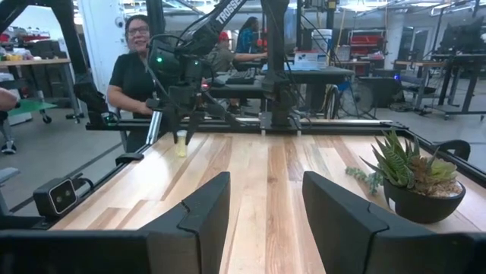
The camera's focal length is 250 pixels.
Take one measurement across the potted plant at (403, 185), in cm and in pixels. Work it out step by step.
Physical size ≈ 9.4 cm
Endpoints: (388, 204), (426, 157)
Apparent size = sqrt((426 - 388)^2 + (204 - 157)^2) = 60 px
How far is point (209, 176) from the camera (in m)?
0.521
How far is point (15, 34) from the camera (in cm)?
328.9
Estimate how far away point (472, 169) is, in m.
0.507
